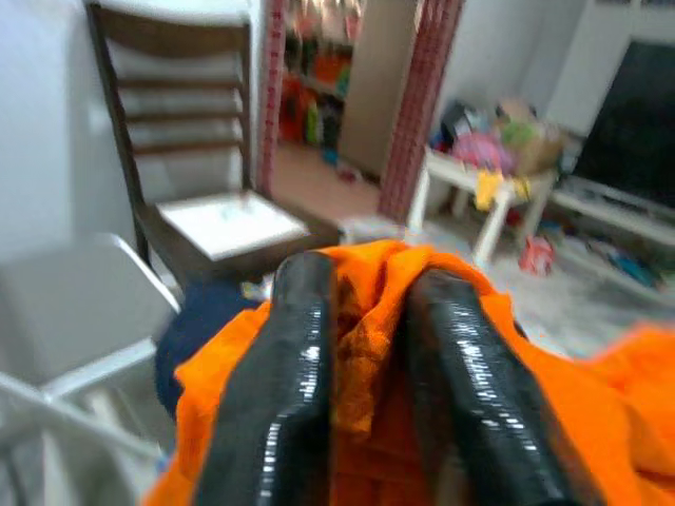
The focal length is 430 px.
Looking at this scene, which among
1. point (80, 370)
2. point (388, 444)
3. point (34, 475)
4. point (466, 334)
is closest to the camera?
point (466, 334)

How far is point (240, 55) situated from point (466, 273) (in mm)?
1226

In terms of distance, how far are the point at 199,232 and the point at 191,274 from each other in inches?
6.49

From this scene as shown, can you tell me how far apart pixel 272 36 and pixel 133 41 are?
39.1cm

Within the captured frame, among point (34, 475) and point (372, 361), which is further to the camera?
point (34, 475)

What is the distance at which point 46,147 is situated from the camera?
964 mm

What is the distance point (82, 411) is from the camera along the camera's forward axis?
621mm

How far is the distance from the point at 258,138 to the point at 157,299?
2.330ft

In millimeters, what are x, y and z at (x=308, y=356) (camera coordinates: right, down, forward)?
(-5, 15, 62)

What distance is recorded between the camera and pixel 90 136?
101.5cm

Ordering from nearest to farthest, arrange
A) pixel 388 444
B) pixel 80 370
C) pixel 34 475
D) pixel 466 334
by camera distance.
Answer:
pixel 466 334, pixel 388 444, pixel 80 370, pixel 34 475

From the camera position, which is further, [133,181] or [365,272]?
[133,181]

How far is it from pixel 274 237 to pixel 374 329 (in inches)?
37.00

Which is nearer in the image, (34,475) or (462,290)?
(462,290)

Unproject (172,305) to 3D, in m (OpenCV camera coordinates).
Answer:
(-0.307, 0.089, 0.776)

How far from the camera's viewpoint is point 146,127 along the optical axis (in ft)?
3.41

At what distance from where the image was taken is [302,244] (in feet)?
3.27

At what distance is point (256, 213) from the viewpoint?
110.6cm

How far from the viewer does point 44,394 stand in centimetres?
57.4

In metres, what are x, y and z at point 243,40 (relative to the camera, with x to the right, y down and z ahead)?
(-0.265, -0.573, 1.140)

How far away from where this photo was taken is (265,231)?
3.369 feet

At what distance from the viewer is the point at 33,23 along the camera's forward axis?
2.845 feet
